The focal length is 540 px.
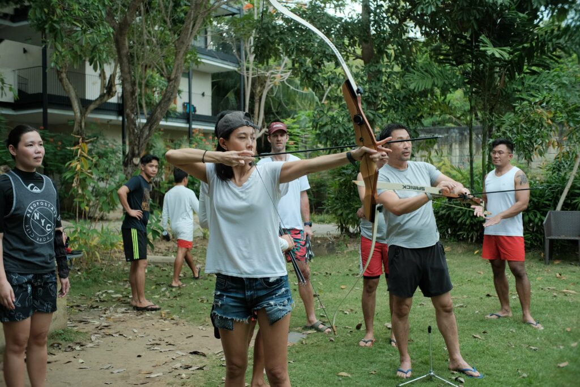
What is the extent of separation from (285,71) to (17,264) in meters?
18.4

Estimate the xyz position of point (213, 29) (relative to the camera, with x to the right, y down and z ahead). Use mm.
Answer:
(-2274, -4874, 15883)

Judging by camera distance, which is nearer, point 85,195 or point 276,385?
point 276,385

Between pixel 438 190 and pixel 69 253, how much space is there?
12.0ft

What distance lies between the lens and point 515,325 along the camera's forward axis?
16.4ft

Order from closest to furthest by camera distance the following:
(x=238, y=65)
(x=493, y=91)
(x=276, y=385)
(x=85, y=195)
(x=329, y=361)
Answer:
(x=276, y=385)
(x=329, y=361)
(x=85, y=195)
(x=493, y=91)
(x=238, y=65)

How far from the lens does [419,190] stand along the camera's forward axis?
3.22 metres

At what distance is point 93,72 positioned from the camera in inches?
739

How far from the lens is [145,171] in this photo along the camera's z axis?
6094mm

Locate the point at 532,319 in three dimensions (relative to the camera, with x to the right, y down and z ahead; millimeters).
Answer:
(2256, 1180, 4996)

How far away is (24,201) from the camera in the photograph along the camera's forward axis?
3.04 m

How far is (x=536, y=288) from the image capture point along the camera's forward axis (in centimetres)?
657

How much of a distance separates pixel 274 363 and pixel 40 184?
69.1 inches

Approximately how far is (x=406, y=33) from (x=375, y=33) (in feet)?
2.09

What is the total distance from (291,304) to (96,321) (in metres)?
3.72

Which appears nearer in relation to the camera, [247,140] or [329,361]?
[247,140]

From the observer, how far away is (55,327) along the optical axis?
499cm

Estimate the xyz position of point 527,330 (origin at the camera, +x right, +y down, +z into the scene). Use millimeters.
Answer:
(2128, 1228, 4812)

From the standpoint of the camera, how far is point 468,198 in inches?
131

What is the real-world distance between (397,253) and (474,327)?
179 cm

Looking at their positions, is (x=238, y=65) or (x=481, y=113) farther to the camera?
(x=238, y=65)

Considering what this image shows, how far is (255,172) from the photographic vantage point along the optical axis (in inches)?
107

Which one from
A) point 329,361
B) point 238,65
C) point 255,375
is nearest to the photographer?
point 255,375
